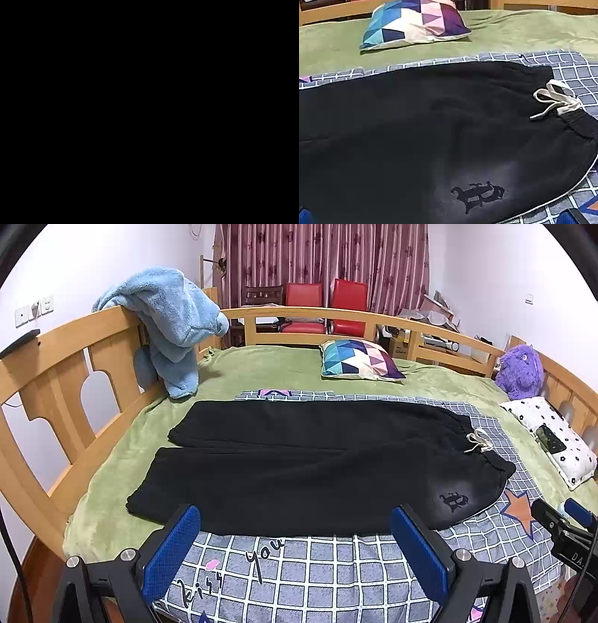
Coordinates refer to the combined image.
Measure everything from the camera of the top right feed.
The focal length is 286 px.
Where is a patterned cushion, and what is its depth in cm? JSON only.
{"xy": [415, 21], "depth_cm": 88.6}
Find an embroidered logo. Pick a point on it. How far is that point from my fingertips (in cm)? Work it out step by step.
Where the fingertips would meet: pixel (437, 206), depth ≈ 12.9 cm
Embroidered logo: pixel (477, 194), depth ≈ 38.2 cm
Ahead = object depth - fingertip depth = 38.2 - 12.9 = 25.3 cm
Right of the fingertips ≈ 5.8 cm
Down from the fingertips ≈ 5.5 cm
Distance = √(ahead² + right² + down²) = √(25.3² + 5.8² + 5.5²) = 26.5 cm
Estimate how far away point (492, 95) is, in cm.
57.6
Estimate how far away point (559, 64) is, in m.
0.675
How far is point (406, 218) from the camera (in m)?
0.359
